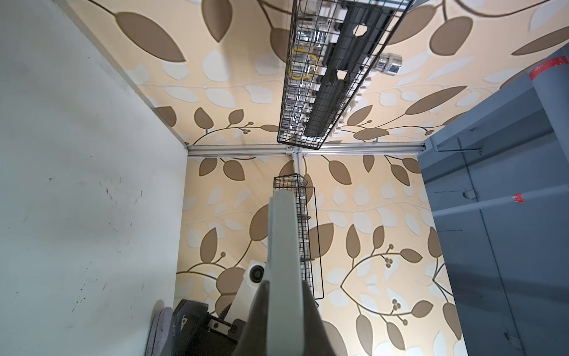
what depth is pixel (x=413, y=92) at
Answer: Approximately 0.562 m.
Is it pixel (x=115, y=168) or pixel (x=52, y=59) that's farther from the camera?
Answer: Farther: pixel (x=115, y=168)
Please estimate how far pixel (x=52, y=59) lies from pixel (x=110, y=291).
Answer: They're about 0.354 m apart.
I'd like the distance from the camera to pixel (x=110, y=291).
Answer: Its depth is about 0.370 m.
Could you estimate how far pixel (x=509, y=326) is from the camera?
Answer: It's 2.276 m away.
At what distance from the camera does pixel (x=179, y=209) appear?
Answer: About 0.659 m from the camera.
